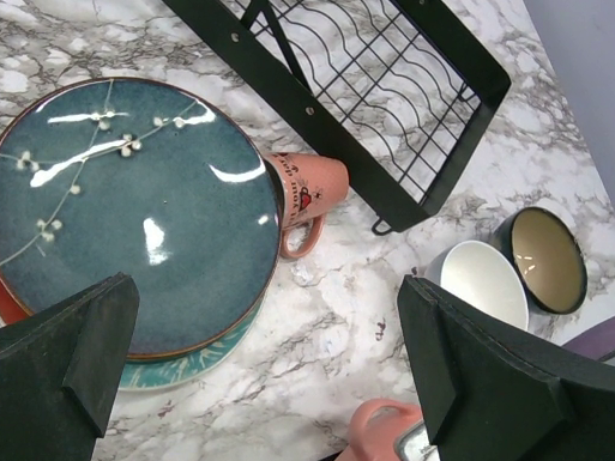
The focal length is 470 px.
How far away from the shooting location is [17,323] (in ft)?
0.326

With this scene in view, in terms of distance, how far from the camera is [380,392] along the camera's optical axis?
0.448m

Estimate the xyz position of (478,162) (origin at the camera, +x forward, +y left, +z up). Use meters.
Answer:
(0.632, -0.227, 0.091)

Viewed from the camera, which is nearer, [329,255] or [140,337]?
[140,337]

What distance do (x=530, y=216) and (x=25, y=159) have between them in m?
0.510

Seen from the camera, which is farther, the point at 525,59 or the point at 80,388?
the point at 525,59

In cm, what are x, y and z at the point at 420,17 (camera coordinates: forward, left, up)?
(60.8, -14.5, 27.5)

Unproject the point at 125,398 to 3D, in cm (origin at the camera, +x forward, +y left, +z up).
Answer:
(34.0, 13.5, -12.4)

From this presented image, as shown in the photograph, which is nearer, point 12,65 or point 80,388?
point 80,388

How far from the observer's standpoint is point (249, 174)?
0.392 metres

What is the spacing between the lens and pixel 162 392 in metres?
0.354

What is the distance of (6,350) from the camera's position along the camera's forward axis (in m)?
0.083

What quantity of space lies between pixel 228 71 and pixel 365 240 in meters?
0.225

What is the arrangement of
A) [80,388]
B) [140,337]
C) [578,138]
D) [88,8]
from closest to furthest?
[80,388], [140,337], [88,8], [578,138]

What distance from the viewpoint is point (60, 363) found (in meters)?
0.097

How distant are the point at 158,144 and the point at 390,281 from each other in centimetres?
26.9

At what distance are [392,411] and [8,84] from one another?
40.9 cm

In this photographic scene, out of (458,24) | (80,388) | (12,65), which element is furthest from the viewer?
(458,24)

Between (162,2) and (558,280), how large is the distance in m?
0.535

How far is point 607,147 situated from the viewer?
786mm

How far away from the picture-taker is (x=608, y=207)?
757 millimetres

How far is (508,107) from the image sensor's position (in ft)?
2.331

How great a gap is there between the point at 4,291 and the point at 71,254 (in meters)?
0.046
